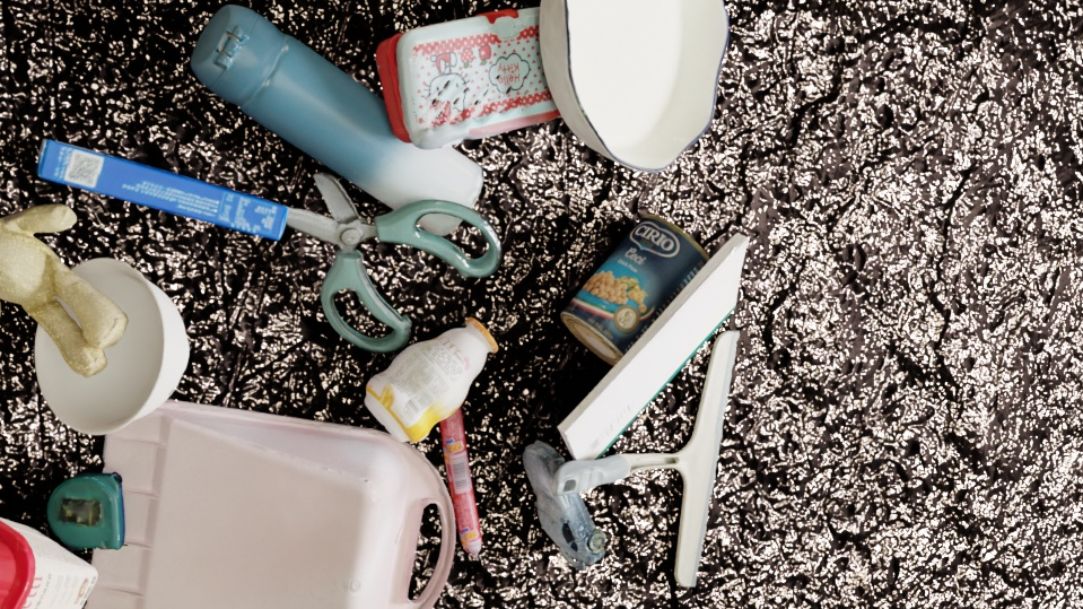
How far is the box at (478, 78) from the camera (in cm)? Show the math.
Opposite edges: (384, 99), (542, 64)
True span across the view ≈ 11.8 cm
Apparent span = √((542 - 384)² + (99 - 64)²) = 162 px
Focal length ≈ 1040 px
Distance from the camera = focal length × true span / apparent span = 1040 × 11.8 / 162 = 75.8 cm
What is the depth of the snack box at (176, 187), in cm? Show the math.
Opposite edges: (38, 157), (286, 222)
True span across the view ≈ 17.2 cm
Apparent span = √((286 - 38)² + (222 - 157)²) = 256 px
Distance from the camera = focal length × true span / apparent span = 1040 × 17.2 / 256 = 69.9 cm
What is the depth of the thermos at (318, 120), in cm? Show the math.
Opposite edges: (205, 26), (471, 207)
True span across the view ≈ 23.0 cm
Apparent span = √((471 - 205)² + (207 - 26)²) = 322 px
Distance from the camera = focal length × true span / apparent span = 1040 × 23.0 / 322 = 74.3 cm
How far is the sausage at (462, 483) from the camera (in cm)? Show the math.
Opposite edges: (450, 417), (473, 556)
True span across the view ≈ 11.8 cm
Apparent span = √((473 - 450)² + (556 - 417)²) = 141 px
Distance from the camera = focal length × true span / apparent span = 1040 × 11.8 / 141 = 87.0 cm
